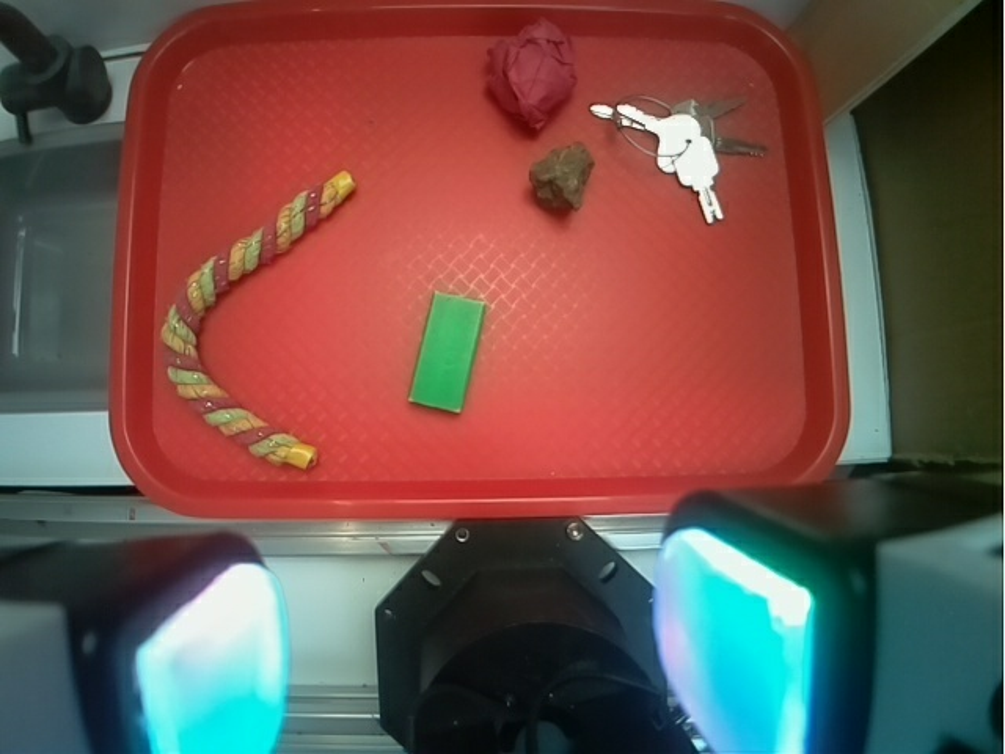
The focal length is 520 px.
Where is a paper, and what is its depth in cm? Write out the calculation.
Position in the image: (529, 71)
Endpoints: (497, 106), (567, 36)
Size in pixels = √((567 − 497)² + (106 − 36)²) = 99 px
True size ≈ 5.2 cm
Depth = focal length × true size ÷ size in pixels = 520 × 5.2 ÷ 99 = 27.3 cm
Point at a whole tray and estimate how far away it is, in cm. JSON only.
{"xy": [818, 314], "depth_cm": 28.7}
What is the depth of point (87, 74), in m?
0.281
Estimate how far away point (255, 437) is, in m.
0.277
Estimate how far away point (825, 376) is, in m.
0.284
